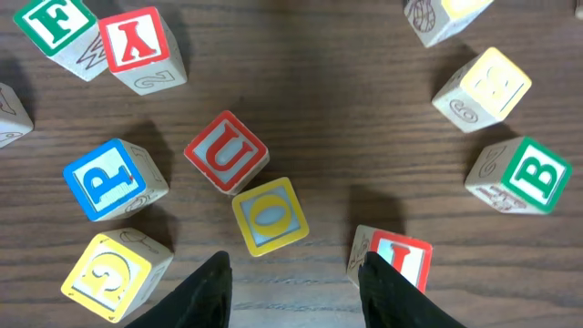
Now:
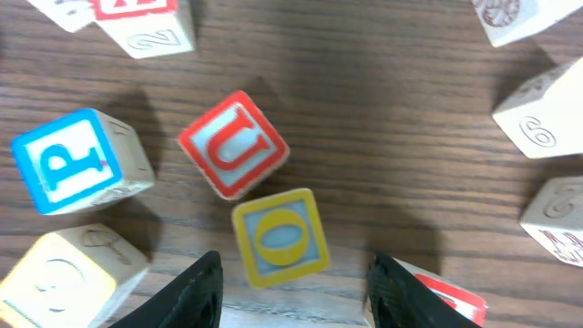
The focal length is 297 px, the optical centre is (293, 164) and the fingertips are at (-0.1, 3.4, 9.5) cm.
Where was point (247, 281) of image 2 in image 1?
[248, 251]
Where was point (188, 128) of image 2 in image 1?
[190, 144]
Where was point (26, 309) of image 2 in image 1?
[89, 291]
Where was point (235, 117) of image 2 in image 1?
[224, 130]
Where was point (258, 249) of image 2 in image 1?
[253, 227]
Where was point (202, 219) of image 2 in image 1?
[209, 214]
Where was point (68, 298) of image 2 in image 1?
[118, 280]
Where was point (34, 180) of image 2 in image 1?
[82, 197]
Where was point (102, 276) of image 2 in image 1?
[140, 260]
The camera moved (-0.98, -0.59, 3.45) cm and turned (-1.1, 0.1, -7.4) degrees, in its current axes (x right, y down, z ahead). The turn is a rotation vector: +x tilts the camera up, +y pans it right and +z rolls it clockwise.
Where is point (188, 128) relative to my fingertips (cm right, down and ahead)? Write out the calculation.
Same point in image 1: (190, 144)
Lens distortion: small
With the camera's turn undone = (190, 144) rotated by (1.1, -0.1, 7.4) degrees = (193, 125)
Shift in x = 193 - 188 = 5 px, too small to triangulate
Depth by eye ≈ 10.5 cm
Right of the camera = (x - centre x) * depth / focal length = (188 - 293) * 10.5 / 297 = -3.7 cm
Down from the camera = (y - centre y) * depth / focal length = (128 - 164) * 10.5 / 297 = -1.3 cm
From the fingertips = (right, down, depth) - fingertips = (-3.7, -1.3, 10.5) - (-0.1, 3.4, 9.5) = (-3.6, -4.7, 1.0) cm
Between the fingers? no
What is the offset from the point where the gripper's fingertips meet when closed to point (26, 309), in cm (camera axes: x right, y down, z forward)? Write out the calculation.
Same point in image 1: (89, 291)
Lens distortion: small
With the camera's turn undone = (89, 291) rotated by (1.1, -0.1, 7.4) degrees = (75, 257)
Shift in y = 257 - 309 = -52 px
Pixels from centre = 257 - 164 = 93 px
Depth = (focal length * move down - pixels from centre * move ahead) / shift = (297 * (-0.59) - 93 * 3.45) / (-52) = (-175.23 - 320.85) / (-52) = -496.08 / (-52) = 9.5 cm
Right of the camera = (x - centre x) * depth / focal length = (26 - 293) * 9.5 / 297 = -8.5 cm
Down from the camera = (y - centre y) * depth / focal length = (309 - 164) * 9.5 / 297 = 4.6 cm
From the fingertips = (right, down, depth) - fingertips = (-8.5, 4.6, 9.5) - (-0.1, 3.4, 9.5) = (-8.4, 1.2, 0.0) cm
Between the fingers? no
